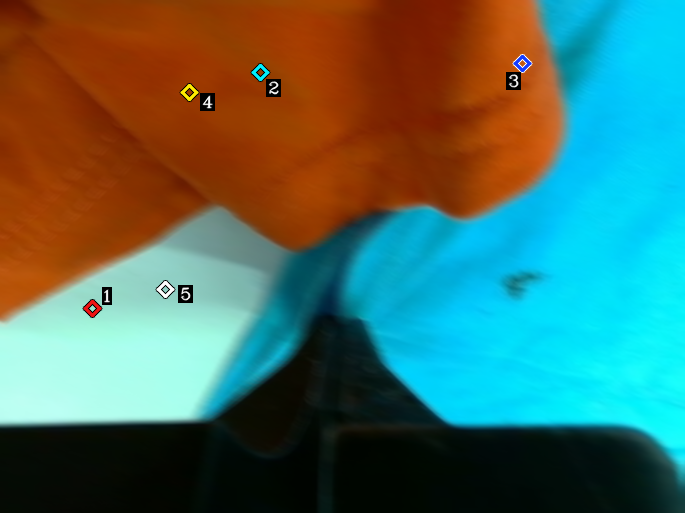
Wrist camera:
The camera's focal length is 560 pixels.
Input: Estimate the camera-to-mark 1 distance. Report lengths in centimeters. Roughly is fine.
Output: 16 centimeters
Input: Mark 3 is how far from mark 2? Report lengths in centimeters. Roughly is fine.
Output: 5 centimeters
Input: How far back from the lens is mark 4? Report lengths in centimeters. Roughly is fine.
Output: 11 centimeters
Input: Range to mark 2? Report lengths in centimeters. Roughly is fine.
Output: 11 centimeters
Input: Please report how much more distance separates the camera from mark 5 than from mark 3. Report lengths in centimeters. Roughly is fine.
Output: 8 centimeters
